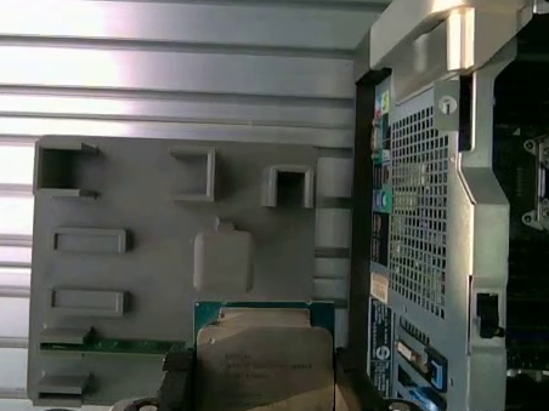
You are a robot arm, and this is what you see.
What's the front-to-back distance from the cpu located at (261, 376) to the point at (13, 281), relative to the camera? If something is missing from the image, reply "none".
Depth difference is 0.214 m.
